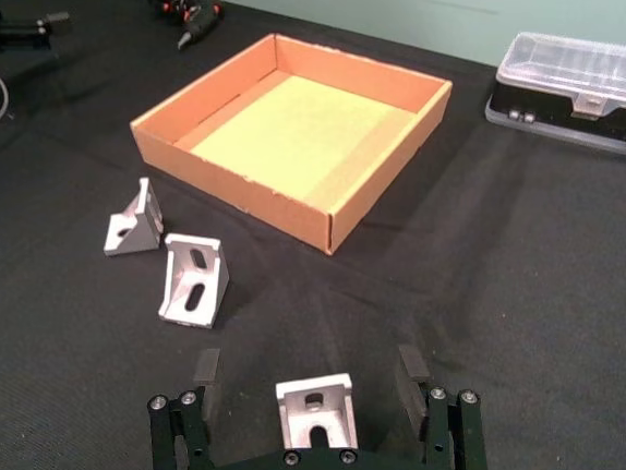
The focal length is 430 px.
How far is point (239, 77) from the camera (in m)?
0.45
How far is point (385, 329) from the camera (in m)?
0.26
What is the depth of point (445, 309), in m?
0.27
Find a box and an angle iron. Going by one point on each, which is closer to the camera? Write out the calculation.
Box: at (255, 199), depth ≈ 31.4 cm
Angle iron: at (315, 411), depth ≈ 21.1 cm
Depths: 21.1 < 31.4
Answer: angle iron
